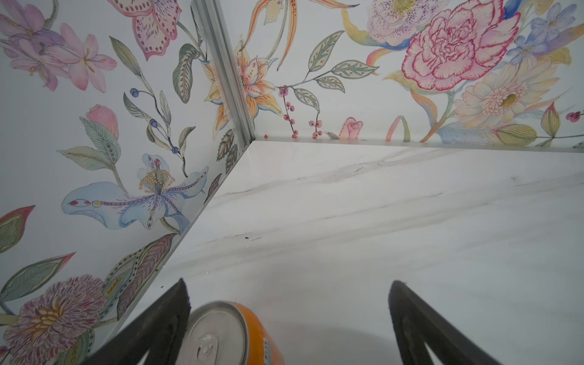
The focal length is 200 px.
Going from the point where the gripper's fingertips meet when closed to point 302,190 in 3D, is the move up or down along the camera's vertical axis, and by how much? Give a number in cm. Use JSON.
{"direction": "up", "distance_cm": 2.8}

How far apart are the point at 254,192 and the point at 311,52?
0.294 metres

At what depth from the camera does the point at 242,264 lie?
0.289m

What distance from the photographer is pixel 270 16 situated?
403 mm

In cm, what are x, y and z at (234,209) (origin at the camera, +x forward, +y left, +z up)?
(36.9, 9.8, -5.4)

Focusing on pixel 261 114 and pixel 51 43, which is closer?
pixel 51 43

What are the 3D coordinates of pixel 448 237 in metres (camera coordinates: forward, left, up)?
(0.275, -0.214, -0.075)

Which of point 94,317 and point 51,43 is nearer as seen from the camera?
point 51,43

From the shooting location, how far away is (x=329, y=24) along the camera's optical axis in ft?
1.272

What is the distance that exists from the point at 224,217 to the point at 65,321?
217 millimetres

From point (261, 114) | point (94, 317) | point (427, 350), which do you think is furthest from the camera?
point (261, 114)

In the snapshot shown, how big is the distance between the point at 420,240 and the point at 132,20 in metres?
0.495

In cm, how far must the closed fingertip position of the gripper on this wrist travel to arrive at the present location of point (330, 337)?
16.7

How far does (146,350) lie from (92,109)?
1.007 feet

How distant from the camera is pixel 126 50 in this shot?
288 mm

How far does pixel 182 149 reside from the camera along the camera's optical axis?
39.6 centimetres

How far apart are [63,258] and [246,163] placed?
30.6 centimetres

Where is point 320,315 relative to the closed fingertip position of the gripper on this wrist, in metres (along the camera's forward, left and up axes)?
(0.136, -0.036, -0.094)

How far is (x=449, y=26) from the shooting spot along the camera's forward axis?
13.56 inches

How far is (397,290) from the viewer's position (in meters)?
0.088

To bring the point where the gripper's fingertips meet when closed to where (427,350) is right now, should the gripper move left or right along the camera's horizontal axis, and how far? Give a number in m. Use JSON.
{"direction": "right", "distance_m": 0.054}

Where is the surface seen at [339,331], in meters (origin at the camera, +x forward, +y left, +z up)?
(0.218, -0.053, -0.153)

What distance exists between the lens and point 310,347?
0.211 m

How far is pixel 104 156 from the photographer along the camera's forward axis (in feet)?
0.905

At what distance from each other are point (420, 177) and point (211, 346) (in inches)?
14.95

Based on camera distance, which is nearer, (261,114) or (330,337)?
(330,337)

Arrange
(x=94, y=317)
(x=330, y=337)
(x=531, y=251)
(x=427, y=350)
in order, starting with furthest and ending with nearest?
(x=94, y=317)
(x=531, y=251)
(x=330, y=337)
(x=427, y=350)
